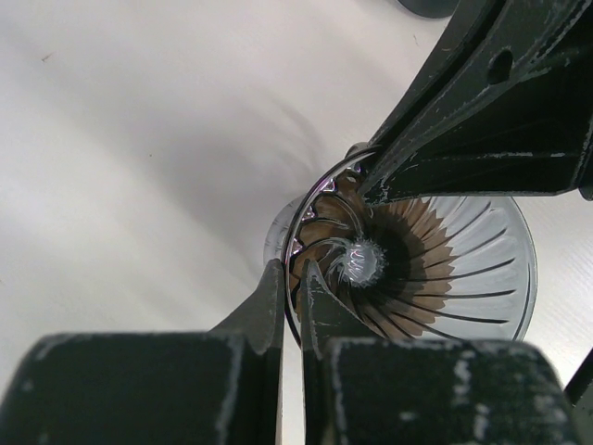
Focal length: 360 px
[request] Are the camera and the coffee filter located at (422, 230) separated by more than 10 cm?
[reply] Yep.
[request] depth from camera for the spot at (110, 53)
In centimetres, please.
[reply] ~29.6 cm.
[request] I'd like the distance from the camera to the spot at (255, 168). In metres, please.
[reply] ~0.307 m.
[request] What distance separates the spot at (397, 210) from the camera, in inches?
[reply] ~7.9 in.
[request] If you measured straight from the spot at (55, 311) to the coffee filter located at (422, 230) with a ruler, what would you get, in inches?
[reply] ~11.0 in.
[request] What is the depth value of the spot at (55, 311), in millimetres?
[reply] ~281 mm.
